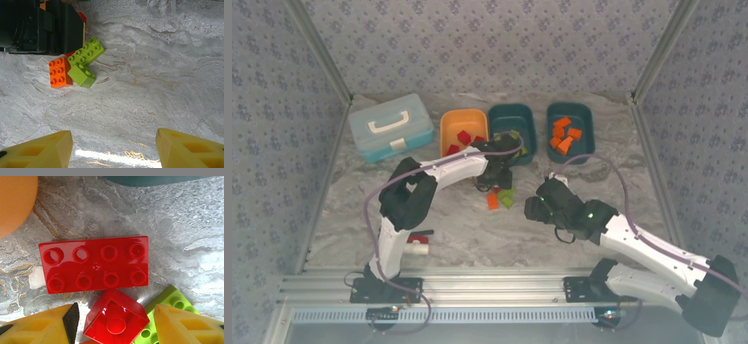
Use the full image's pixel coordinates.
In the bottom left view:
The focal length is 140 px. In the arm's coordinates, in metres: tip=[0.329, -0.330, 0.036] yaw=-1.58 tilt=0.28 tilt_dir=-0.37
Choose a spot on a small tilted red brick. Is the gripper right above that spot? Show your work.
Small tilted red brick: pixel (117, 317)
Going straight down, the gripper lands at: (115, 311)
Error right in the image ≈ 0.001 m
Error up in the image ≈ -0.001 m
Image right, in the arm's axes = (cos(yaw), sin(yaw)) = (cos(-1.58), sin(-1.58)) = (-0.009, -1.000)
Image up, in the arm's axes = (-sin(yaw), cos(yaw)) = (1.000, -0.009)
Move = error right × image right + error up × image up = 0.001 × (-0.009, -1.000) + (-0.001) × (1.000, -0.009) = (-0.001, -0.001) m
New position = tip + move = (0.329, -0.330) + (-0.001, -0.001) = (0.328, -0.331) m
Length of the move = √((-0.001)² + (-0.001)²) = 0.001 m
Lined up (within 0.02 m)? 0.001 < 0.02, so yes
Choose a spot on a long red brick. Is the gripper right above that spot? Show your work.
Long red brick: pixel (94, 263)
Going straight down, the gripper lands at: (115, 311)
Error right in the image ≈ -0.012 m
Error up in the image ≈ 0.035 m
Image right, in the arm's axes = (cos(yaw), sin(yaw)) = (cos(-1.58), sin(-1.58)) = (-0.009, -1.000)
Image up, in the arm's axes = (-sin(yaw), cos(yaw)) = (1.000, -0.009)
Move = error right × image right + error up × image up = -0.012 × (-0.009, -1.000) + 0.035 × (1.000, -0.009) = (0.035, 0.012) m
New position = tip + move = (0.329, -0.330) + (0.035, 0.012) = (0.364, -0.318) m
Length of the move = √(0.035² + 0.012²) = 0.037 m
Lined up (within 0.02 m)? 0.037 ≥ 0.02, so no
